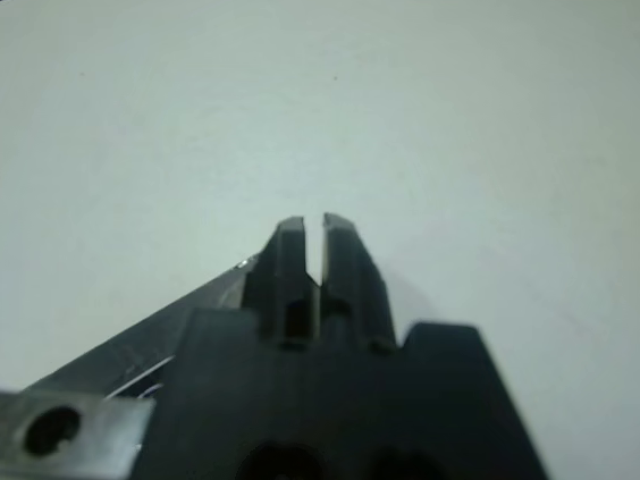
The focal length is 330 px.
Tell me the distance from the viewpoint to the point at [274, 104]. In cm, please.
18.7 centimetres

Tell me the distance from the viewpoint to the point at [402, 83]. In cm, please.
20.3 centimetres

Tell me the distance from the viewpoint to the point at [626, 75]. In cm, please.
22.1 centimetres

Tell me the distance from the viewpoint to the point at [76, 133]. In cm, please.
17.0 centimetres

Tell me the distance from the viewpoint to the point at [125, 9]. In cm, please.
25.0 centimetres

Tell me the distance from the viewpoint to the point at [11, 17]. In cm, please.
24.5 centimetres

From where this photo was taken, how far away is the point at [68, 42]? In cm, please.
22.1 centimetres

